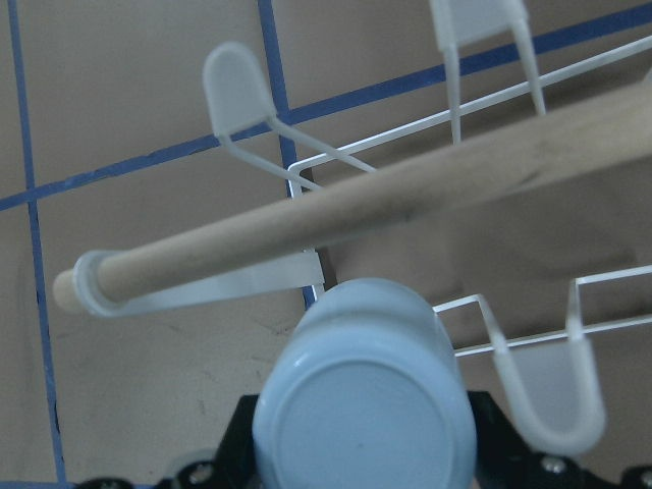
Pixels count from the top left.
(1) Is the spot at pixel <97, 286> nearer the camera than the spot at pixel <221, 372>, or is it the reverse?
Solution: spot at pixel <97, 286>
(2) What's the distance from my viewpoint to the spot at pixel <112, 19>, in centimetres? Digits only.
Solution: 36.5
(3) Work out how much farther the spot at pixel <234, 200> lies from the camera than the spot at pixel <619, 470> does. I need it in centimetres. Digits only.
Solution: 8.5
(4) The spot at pixel <433, 421> or the spot at pixel <305, 18>: which one is nearer the camera?
Solution: spot at pixel <433, 421>
